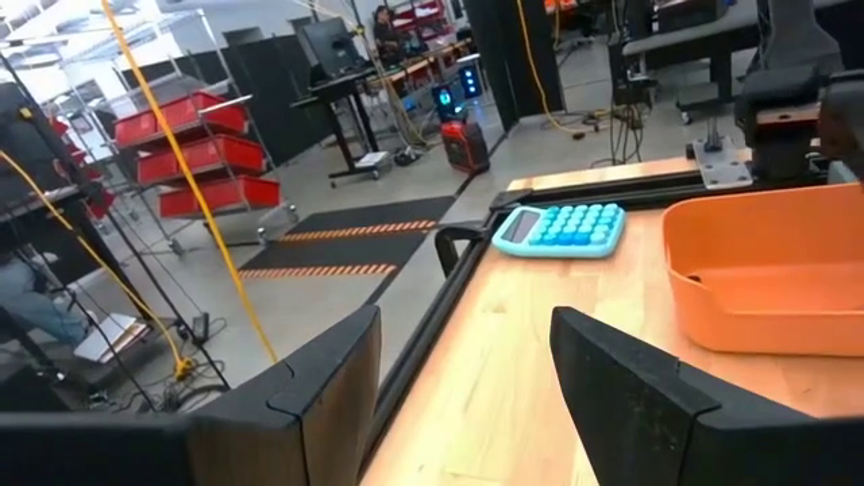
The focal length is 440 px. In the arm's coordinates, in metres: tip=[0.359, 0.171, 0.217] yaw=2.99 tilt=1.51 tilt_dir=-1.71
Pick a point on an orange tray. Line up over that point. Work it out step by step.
Orange tray: pixel (763, 247)
Where the gripper would land: below the image
Offset right in the image ≈ 0.251 m
Offset up in the image ≈ 0.281 m
Image right, in the arm's axes = (cos(yaw), sin(yaw)) = (cos(2.99), sin(2.99)) = (-0.989, 0.151)
Image up, in the arm's axes = (-sin(yaw), cos(yaw)) = (-0.151, -0.989)
Move = offset right × image right + offset up × image up = 0.251 × (-0.989, 0.151) + 0.281 × (-0.151, -0.989) = (-0.291, -0.240) m
Target = tip + move = (0.359, 0.171) + (-0.291, -0.240) = (0.068, -0.069) m
Distance to move = √((-0.291)² + (-0.240)²) = 0.377 m
Lined up before the move (within 0.02 m)? 0.377 ≥ 0.02, so no
